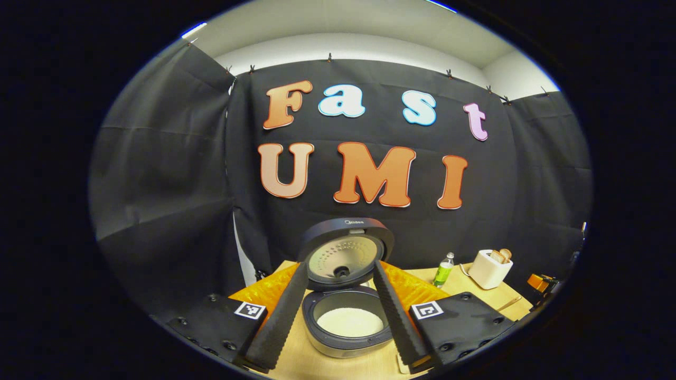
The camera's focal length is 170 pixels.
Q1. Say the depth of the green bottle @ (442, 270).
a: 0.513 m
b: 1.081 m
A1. a: 0.513 m

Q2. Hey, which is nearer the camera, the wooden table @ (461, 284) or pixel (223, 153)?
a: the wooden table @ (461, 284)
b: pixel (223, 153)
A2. a: the wooden table @ (461, 284)

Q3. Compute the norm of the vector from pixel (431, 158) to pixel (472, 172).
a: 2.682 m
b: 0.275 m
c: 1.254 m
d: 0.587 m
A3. b: 0.275 m

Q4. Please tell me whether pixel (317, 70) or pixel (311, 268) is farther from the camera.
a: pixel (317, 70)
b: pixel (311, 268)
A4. a: pixel (317, 70)

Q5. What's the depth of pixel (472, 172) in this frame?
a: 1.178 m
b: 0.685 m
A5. b: 0.685 m

